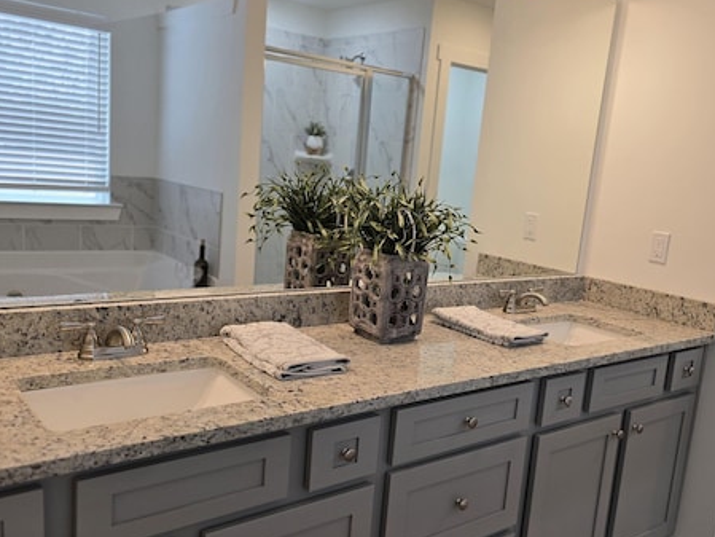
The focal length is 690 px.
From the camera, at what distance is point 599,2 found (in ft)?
8.41

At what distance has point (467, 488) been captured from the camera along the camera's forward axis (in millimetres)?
1728

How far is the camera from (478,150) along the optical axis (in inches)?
98.4

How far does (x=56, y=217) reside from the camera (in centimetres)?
159

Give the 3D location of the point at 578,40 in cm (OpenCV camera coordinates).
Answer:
(84, -86, 260)

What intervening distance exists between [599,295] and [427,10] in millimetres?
1292

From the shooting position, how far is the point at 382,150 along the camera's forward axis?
215 cm

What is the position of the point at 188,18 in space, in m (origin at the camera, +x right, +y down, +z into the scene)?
(-0.41, -0.61, 1.71)

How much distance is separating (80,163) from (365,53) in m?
0.87

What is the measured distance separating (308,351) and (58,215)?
652 mm

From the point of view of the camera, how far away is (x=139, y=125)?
168cm

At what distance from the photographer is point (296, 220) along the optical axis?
79.5 inches

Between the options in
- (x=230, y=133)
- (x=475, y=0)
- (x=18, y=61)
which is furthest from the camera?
(x=475, y=0)

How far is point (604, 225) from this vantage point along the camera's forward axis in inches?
106

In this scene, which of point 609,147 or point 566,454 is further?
point 609,147

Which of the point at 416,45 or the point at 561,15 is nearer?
the point at 416,45

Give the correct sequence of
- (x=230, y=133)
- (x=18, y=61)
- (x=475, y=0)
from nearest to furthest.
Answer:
(x=18, y=61) < (x=230, y=133) < (x=475, y=0)

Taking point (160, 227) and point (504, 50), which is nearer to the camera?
point (160, 227)

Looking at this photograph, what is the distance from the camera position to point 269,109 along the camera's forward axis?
1.89 meters

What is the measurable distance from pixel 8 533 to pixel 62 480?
0.34 ft

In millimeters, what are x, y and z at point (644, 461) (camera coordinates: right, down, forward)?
(957, 643, 2246)

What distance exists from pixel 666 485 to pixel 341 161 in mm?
1606

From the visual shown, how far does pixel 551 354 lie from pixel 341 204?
742 millimetres
